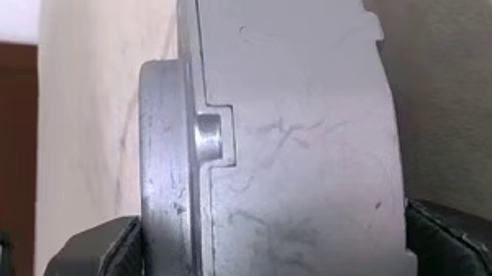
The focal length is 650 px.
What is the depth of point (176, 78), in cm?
10.3
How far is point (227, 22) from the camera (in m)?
0.093
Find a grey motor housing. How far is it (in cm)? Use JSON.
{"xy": [282, 266], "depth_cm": 8.1}
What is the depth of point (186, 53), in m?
0.098
